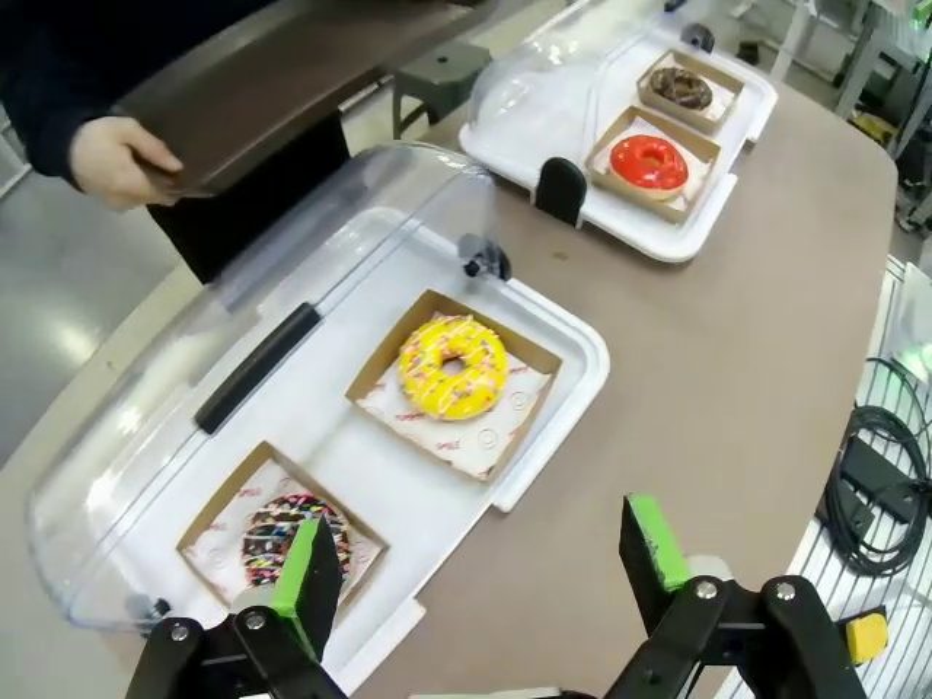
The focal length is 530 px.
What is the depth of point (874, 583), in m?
0.49
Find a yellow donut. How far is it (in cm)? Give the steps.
Position in the image: (447, 396)
Edge pixels: (399, 368), (506, 368)
Span in the image = 506 − 399 = 107 px
True span ≈ 9.0 cm
Distance = focal length × true span / span in the image = 530 × 9.0 / 107 = 44.6 cm
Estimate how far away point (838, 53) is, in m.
2.21
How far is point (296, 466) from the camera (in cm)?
41.0
